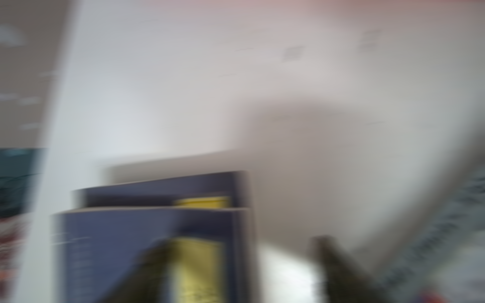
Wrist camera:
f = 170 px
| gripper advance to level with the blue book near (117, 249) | 0.6 cm |
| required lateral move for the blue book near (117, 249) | left |
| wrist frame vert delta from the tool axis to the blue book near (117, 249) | 1.2 cm down |
